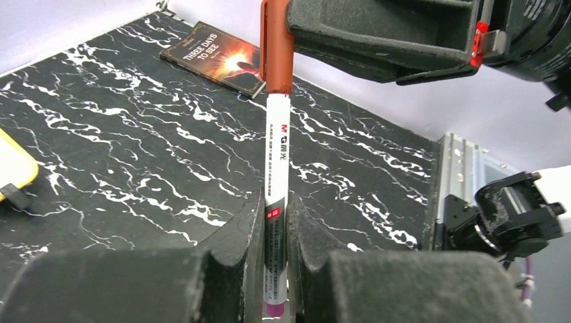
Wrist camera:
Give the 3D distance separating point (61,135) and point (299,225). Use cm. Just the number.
45.1
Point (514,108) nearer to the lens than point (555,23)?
no
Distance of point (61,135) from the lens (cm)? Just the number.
41.1
